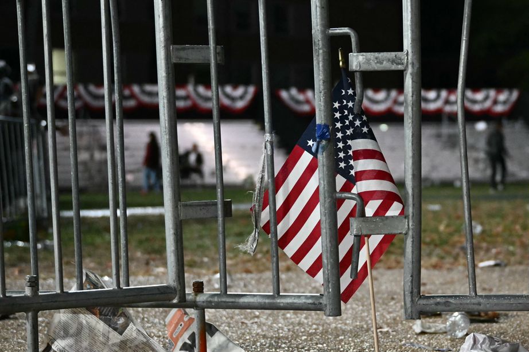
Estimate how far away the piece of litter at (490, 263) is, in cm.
1557.0
